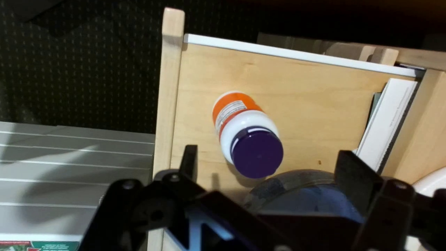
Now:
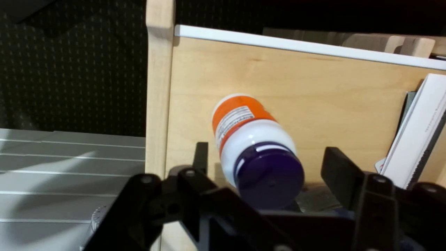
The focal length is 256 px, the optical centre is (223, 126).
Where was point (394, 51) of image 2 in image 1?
[367, 58]
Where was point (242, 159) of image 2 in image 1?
[236, 139]
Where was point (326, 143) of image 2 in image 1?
[308, 134]
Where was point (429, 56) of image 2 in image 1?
[394, 64]
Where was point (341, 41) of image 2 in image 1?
[325, 48]
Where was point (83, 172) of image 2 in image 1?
[87, 164]
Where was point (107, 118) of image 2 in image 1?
[107, 115]
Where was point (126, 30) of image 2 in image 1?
[128, 31]
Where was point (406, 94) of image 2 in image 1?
[373, 95]
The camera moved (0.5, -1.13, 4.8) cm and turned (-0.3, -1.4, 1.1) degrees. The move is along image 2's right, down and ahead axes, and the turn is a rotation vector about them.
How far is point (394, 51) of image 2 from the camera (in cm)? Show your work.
Same point in image 1: (367, 58)
Lens distortion: small
With the camera's turn undone = (367, 58) rotated by (0.3, 1.4, -1.1) degrees = (374, 53)
Disparity in x = 374 - 394 = -20 px
Pixels from centre = 374 - 223 = 151 px
Depth = (focal length * move right - pixels from centre * move ahead) / disparity = (256 * 0.5 - 151 * 4.8) / (-20) = (128 - 724.8) / (-20) = -596.8 / (-20) = 29.8 cm
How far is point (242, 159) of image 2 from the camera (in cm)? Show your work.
Same point in image 1: (236, 139)
Lens distortion: small
With the camera's turn undone = (236, 139) rotated by (0.3, 1.4, -1.1) degrees = (243, 137)
Disparity in y = 137 - 159 = -22 px
Pixels from centre = 137 - 126 = 11 px
Depth = (focal length * move down - pixels from centre * move ahead) / disparity = (256 * (-1.13) - 11 * 4.8) / (-22) = (-289.28 - 52.8) / (-22) = -342.08 / (-22) = 15.5 cm
